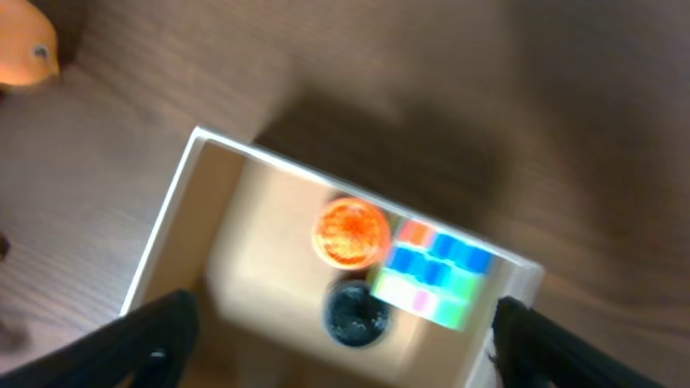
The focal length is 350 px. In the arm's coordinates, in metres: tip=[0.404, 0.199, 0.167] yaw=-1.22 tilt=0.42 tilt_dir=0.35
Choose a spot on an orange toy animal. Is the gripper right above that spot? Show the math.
Orange toy animal: at (27, 31)
Spot straight below the gripper: (342, 239)
Error right in the picture ~ -0.203 m
Error up in the picture ~ 0.136 m
Picture right, in the arm's axes = (cos(yaw), sin(yaw)) = (cos(-1.22), sin(-1.22)) = (0.344, -0.939)
Picture up, in the arm's axes = (-sin(yaw), cos(yaw)) = (0.939, 0.344)
Move = error right * picture right + error up * picture up = -0.203 * (0.344, -0.939) + 0.136 * (0.939, 0.344) = (0.058, 0.237) m
New position = tip + move = (0.404, 0.199) + (0.058, 0.237) = (0.462, 0.436) m
Distance to move = sqrt(0.058**2 + 0.237**2) = 0.244 m
Lined up (within 0.02 m)? 0.244 >= 0.02, so no
